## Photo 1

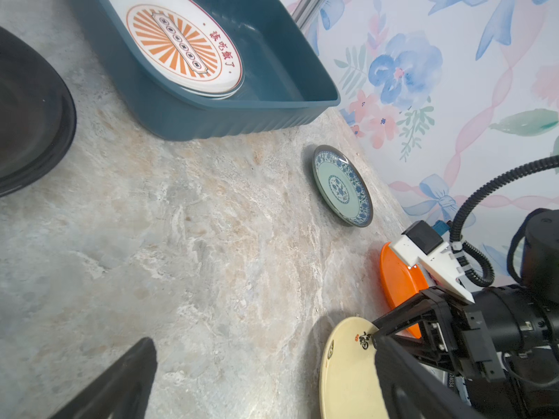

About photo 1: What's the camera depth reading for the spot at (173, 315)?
17.2 centimeters
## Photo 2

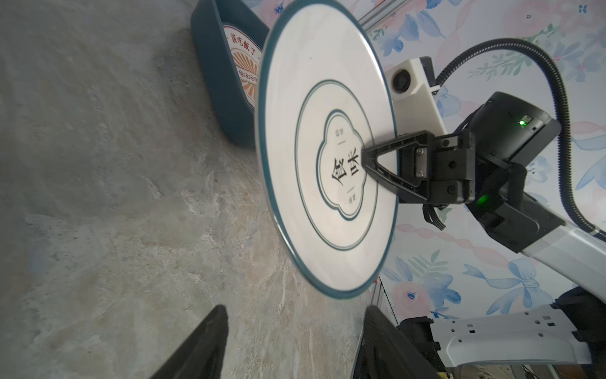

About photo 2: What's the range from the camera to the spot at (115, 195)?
18.2 centimeters
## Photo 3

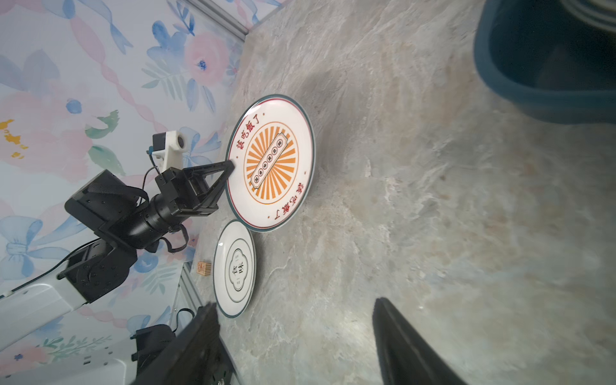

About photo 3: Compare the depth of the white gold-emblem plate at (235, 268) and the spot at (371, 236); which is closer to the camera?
The spot at (371, 236)
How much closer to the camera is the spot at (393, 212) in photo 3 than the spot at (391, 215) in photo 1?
27.7 centimeters
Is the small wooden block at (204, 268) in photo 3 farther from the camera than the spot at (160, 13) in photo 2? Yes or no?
Yes
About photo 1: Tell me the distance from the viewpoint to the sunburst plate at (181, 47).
28.2 centimeters
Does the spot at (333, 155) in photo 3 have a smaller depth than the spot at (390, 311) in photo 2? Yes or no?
Yes
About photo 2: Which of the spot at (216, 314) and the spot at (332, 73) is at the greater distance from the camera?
The spot at (332, 73)
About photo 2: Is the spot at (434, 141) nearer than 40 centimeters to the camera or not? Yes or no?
Yes
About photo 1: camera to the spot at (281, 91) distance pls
42.8 centimeters
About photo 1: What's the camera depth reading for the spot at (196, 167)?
24.4 centimeters
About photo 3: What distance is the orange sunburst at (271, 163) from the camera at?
30.8 centimeters
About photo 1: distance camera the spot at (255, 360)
19.8 centimeters
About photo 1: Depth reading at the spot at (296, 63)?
44.6 centimeters
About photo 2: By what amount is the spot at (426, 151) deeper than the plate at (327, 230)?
5.8 centimeters
